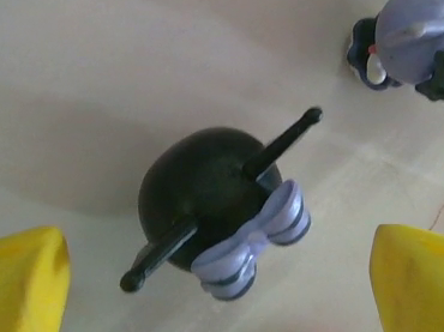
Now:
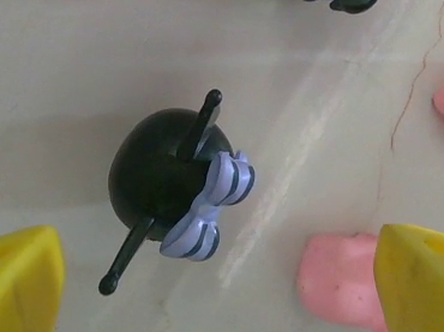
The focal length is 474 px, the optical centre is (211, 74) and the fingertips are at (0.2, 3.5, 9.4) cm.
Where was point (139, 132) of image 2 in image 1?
[189, 143]
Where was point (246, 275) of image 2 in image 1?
out of view
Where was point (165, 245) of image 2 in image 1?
[199, 262]
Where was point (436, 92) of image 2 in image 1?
out of view
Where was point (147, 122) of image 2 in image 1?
[199, 135]
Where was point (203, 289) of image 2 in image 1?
out of view
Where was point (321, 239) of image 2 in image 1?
out of view
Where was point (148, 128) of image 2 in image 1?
[200, 141]
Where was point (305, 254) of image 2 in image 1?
out of view
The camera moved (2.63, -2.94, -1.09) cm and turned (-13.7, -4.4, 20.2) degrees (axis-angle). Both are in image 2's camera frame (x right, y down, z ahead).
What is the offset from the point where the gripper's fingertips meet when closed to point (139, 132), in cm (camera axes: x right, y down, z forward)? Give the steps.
In image 1: (189, 143)
Lens distortion: small
With the camera's turn undone = (189, 143) rotated by (13.7, 4.4, -20.2) degrees = (230, 28)
Parallax in y = 28 - 132 = -104 px
Pixels from centre = 28 - 74 = -46 px
Depth = (focal length · move down - pixels from centre · move ahead) / parallax = (474 · (-2.94) - (-46) · (-1.09)) / (-104) = (-1393.56 - 50.14) / (-104) = -1443.7 / (-104) = 13.9 cm
Right of the camera = (x - centre x) · depth / focal length = (139 - 211) · 13.9 / 474 = -2.1 cm
Down from the camera = (y - centre y) · depth / focal length = (132 - 74) · 13.9 / 474 = 1.7 cm
From the fingertips = (right, down, depth) - fingertips = (-2.1, 1.7, 13.9) - (0.2, 3.5, 9.4) = (-2.3, -1.8, 4.5) cm
Between the fingers? no
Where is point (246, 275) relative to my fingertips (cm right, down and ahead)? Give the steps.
In image 1: out of view, so can't triangulate
Depth by eye ≈ 17.8 cm
Right of the camera = (x - centre x) · depth / focal length = (246 - 211) · 17.8 / 474 = 1.3 cm
Down from the camera = (y - centre y) · depth / focal length = (275 - 74) · 17.8 / 474 = 7.5 cm
From the fingertips = (right, down, depth) - fingertips = (1.3, 7.5, 17.8) - (0.2, 3.5, 9.4) = (1.1, 4.0, 8.4) cm
Between the fingers? no
